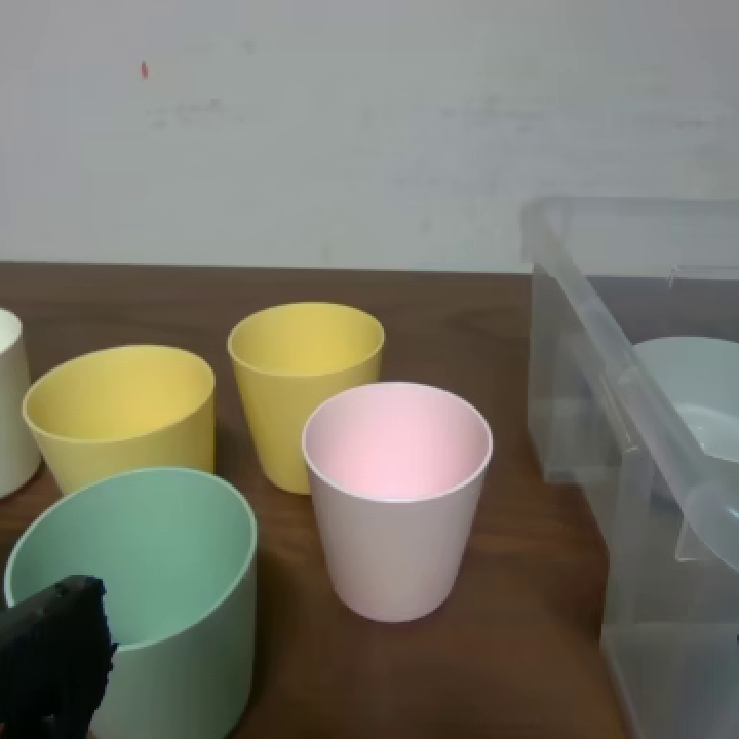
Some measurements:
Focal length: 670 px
Suppose the frame were flipped horizontally; would the pink cup at column 397, row 434 then be rightward of the mint cup at column 154, row 532? Answer: No.
In a copy of this image mirrored top-to-bottom, is the pink cup at column 397, row 434 to the left or right of the mint cup at column 154, row 532? Answer: Right.
